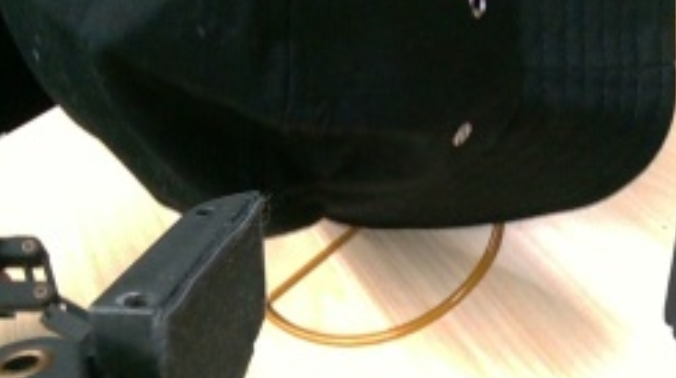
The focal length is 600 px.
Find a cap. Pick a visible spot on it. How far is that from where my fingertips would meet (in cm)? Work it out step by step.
Where the fingertips would meet: pixel (454, 219), depth ~ 11.2 cm
Cap: pixel (335, 20), depth ~ 15.4 cm
Forward = object depth - fingertip depth = 15.4 - 11.2 = 4.2 cm
Right of the fingertips ~ -2.7 cm
Down from the fingertips ~ -4.9 cm
Straight-line distance = sqrt(forward**2 + right**2 + down**2) = sqrt(4.2**2 + (-2.7)**2 + (-4.9)**2) = 7.0 cm
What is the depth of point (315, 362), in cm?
31.0
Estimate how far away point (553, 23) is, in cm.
19.9
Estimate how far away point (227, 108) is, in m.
0.16
